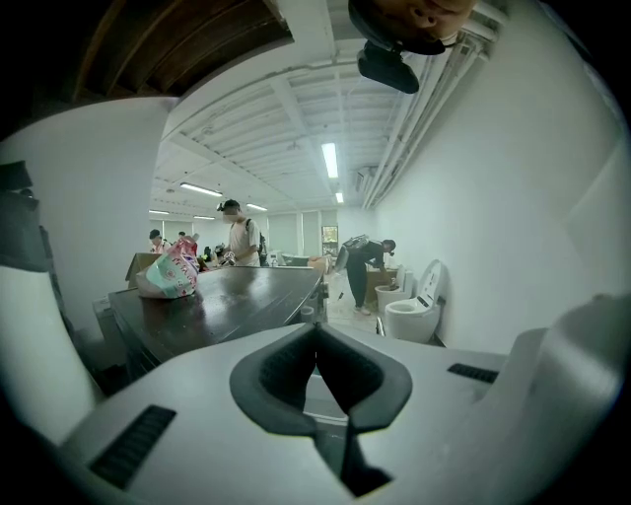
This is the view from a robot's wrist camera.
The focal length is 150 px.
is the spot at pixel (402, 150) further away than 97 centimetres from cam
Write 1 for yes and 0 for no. 1
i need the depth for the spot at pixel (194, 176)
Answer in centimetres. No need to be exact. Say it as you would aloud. two hundred seventy-three centimetres
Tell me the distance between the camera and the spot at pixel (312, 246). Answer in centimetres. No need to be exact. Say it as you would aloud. five hundred twelve centimetres
